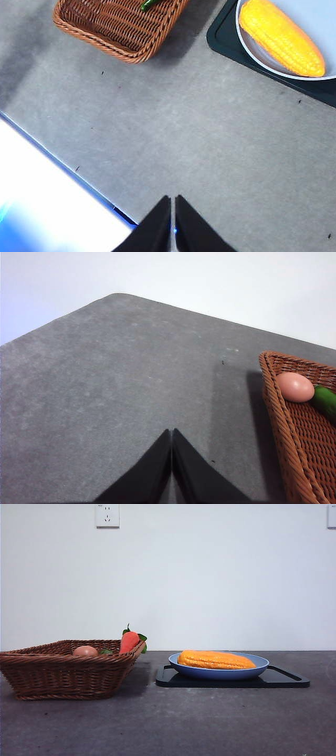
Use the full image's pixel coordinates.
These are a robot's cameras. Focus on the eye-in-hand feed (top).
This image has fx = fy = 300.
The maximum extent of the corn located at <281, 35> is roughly five inches.
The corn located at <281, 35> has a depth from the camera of fifteen inches.
